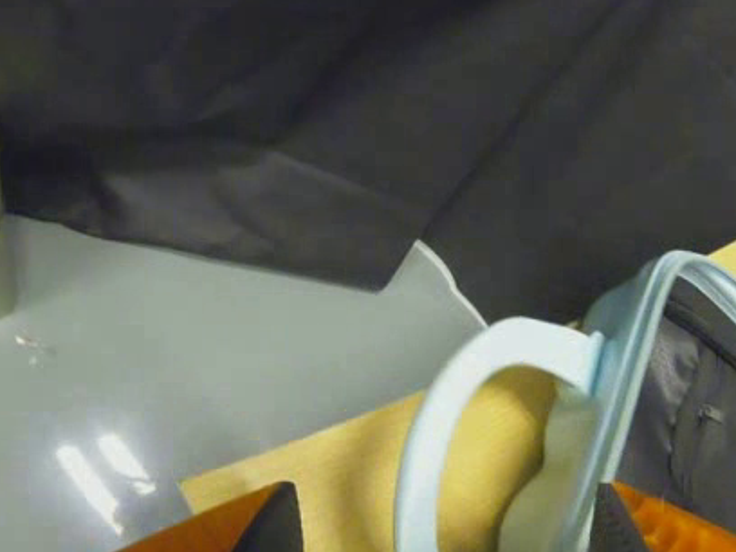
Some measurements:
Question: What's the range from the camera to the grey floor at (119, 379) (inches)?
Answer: 31.1 inches.

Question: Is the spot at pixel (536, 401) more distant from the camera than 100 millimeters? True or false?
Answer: True.

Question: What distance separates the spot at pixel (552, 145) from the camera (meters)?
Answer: 0.856 meters.

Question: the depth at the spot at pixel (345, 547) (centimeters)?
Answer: 18.5 centimeters.

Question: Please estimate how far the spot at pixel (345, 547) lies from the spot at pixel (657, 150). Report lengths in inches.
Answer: 29.7 inches.

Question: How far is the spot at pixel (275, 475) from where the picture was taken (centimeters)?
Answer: 18.8 centimeters.

